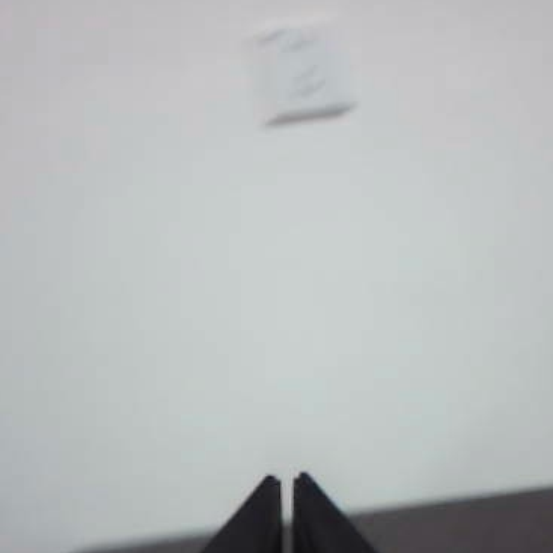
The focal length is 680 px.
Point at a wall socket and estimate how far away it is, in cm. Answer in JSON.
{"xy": [305, 70], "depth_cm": 72.1}
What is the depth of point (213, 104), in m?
0.710
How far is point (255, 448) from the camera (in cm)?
77.7
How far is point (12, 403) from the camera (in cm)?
74.4
